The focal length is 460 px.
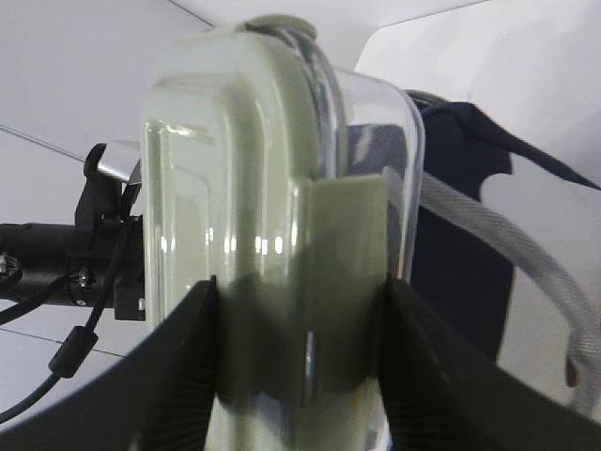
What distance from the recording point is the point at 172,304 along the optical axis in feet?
0.441

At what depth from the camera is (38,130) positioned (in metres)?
0.839

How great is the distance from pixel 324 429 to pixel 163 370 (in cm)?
4.2

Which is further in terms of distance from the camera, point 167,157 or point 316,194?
point 167,157

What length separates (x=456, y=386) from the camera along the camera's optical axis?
71mm

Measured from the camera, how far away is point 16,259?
1.184 feet

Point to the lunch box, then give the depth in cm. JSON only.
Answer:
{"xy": [264, 189], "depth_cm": 9.5}

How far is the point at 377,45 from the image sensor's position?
759 mm

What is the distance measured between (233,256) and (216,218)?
12 millimetres

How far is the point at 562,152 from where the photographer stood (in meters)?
0.413

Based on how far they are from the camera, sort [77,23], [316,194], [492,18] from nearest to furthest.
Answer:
[316,194] < [492,18] < [77,23]

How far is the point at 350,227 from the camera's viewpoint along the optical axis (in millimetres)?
94

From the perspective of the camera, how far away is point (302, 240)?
9.0 centimetres

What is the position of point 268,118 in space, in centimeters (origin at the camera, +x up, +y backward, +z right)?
(1.8, -9.4, -0.7)

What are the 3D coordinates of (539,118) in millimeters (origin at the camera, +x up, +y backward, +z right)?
(86, -447, 228)

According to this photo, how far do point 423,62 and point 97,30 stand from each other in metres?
0.593

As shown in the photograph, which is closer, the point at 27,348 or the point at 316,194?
the point at 316,194

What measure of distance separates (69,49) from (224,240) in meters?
0.888
